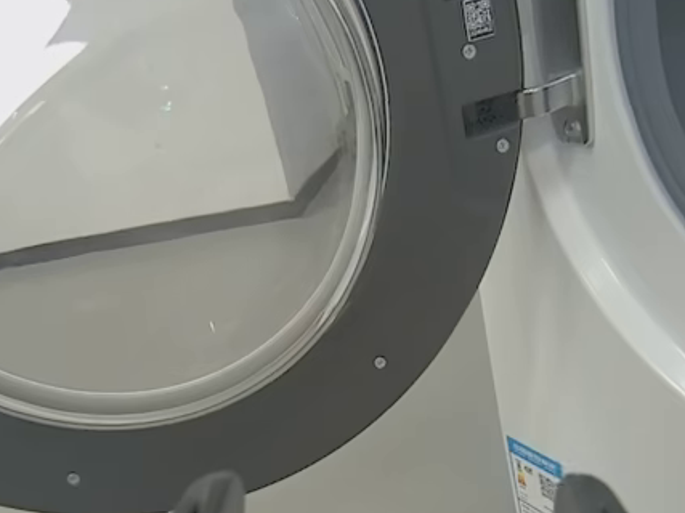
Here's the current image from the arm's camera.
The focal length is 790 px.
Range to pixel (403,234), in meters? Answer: Approximately 0.452 m.
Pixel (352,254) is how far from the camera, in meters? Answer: 0.441 m or so.
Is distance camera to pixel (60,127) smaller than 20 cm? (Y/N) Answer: N
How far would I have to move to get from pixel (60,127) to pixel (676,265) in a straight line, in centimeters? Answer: Close to 33.0 cm.
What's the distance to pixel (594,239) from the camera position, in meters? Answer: Approximately 0.486 m.
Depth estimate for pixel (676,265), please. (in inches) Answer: About 17.4 in.
